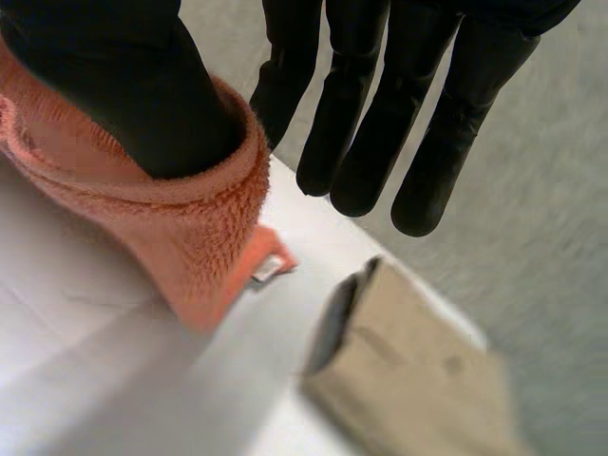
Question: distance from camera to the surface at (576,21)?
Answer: ~52.9 cm

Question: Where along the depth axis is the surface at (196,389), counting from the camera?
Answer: ~25.7 cm

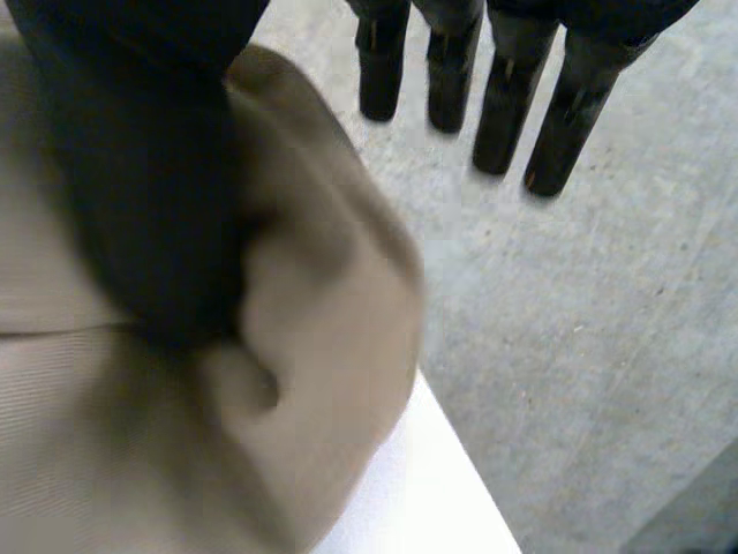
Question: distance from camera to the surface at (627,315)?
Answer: ~66.3 cm

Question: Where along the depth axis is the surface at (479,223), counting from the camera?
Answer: ~56.0 cm

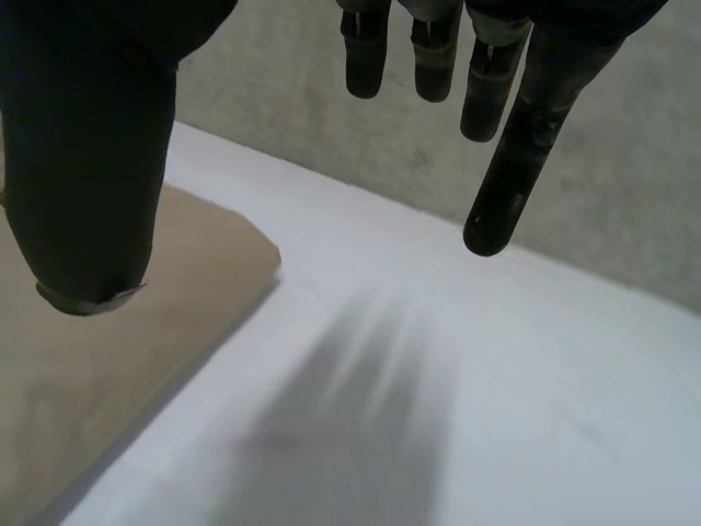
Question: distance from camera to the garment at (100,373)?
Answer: ~21.6 cm

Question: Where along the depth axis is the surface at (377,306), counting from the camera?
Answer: ~34.7 cm

